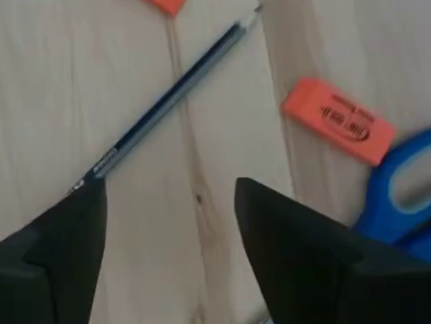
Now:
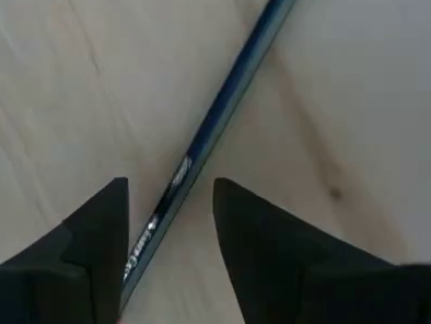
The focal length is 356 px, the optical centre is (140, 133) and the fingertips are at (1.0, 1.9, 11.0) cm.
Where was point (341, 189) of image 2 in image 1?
[203, 197]
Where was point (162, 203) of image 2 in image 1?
[89, 172]
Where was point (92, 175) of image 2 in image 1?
[46, 145]
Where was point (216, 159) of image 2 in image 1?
[133, 154]
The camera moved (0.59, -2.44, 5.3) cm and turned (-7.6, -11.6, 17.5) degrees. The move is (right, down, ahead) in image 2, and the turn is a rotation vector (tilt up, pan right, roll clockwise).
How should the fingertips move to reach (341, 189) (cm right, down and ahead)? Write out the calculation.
In image 1: (203, 197)
Lens distortion: small
Without the rotation = (203, 197) rotated by (7.6, 11.6, -17.5) degrees = (289, 118)
Parallax in y = 118 - 189 = -71 px
Pixels from centre = 118 - 133 = -15 px
Depth = (focal length × move down - pixels from centre × move ahead) / parallax = (356 × (-2.44) - (-15) × 5.3) / (-71) = (-868.64 - (-79.5)) / (-71) = -789.14 / (-71) = 11.1 cm
Right of the camera = (x - centre x) × depth / focal length = (341 - 140) × 11.1 / 356 = 6.3 cm
Down from the camera = (y - centre y) × depth / focal length = (189 - 133) × 11.1 / 356 = 1.7 cm
From the fingertips = (right, down, depth) - fingertips = (6.3, 1.7, 11.1) - (1.0, 1.9, 11.0) = (5.3, -0.2, 0.1) cm
If I closed now, would that point be between the fingertips? no
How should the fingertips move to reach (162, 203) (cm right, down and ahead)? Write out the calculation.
In image 1: (89, 172)
Lens distortion: small
Without the rotation = (89, 172) rotated by (7.6, 11.6, -17.5) degrees = (167, 128)
Parallax in y = 128 - 203 = -75 px
Pixels from centre = 128 - 133 = -5 px
Depth = (focal length × move down - pixels from centre × move ahead) / parallax = (356 × (-2.44) - (-5) × 5.3) / (-75) = (-868.64 - (-26.5)) / (-75) = -842.14 / (-75) = 11.2 cm
Right of the camera = (x - centre x) × depth / focal length = (162 - 140) × 11.2 / 356 = 0.7 cm
Down from the camera = (y - centre y) × depth / focal length = (203 - 133) × 11.2 / 356 = 2.2 cm
From the fingertips = (right, down, depth) - fingertips = (0.7, 2.2, 11.2) - (1.0, 1.9, 11.0) = (-0.3, 0.3, 0.2) cm
If I closed now, would that point be between the fingertips? yes
